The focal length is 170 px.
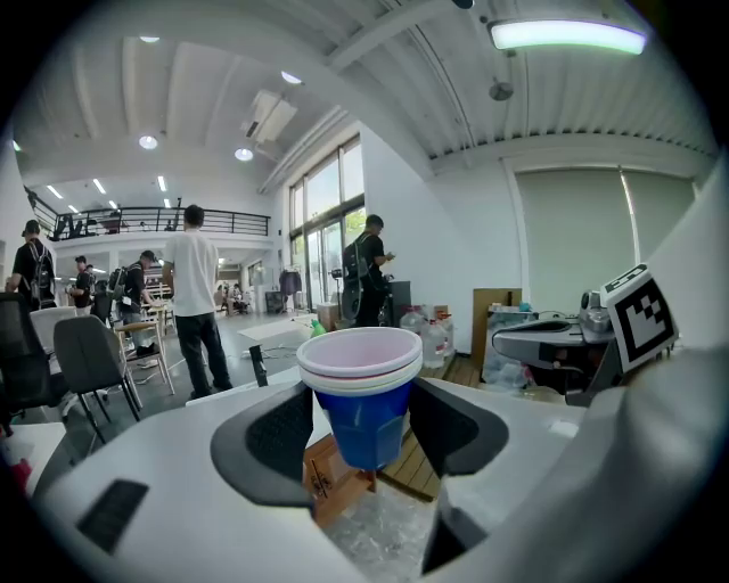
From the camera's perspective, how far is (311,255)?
187.14 inches

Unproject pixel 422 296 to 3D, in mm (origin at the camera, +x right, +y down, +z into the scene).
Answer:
(877, 54, 2522)

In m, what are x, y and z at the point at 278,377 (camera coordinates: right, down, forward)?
(-0.388, 0.386, 0.695)

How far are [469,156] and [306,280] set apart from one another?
468.4 centimetres

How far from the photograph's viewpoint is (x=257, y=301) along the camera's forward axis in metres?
5.601

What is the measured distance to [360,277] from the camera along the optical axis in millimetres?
1803

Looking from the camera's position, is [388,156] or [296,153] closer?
[388,156]

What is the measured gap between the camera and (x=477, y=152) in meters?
1.657

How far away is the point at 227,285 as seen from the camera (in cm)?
521.9

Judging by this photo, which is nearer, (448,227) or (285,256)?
(448,227)

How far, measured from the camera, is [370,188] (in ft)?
9.421

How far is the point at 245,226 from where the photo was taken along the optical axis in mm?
5110

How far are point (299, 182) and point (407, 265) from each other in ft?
16.314

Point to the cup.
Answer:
[361,393]

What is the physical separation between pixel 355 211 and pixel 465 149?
8.082ft

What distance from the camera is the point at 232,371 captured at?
155.4cm

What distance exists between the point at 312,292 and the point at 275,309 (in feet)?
5.426

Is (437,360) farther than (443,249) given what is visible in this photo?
No
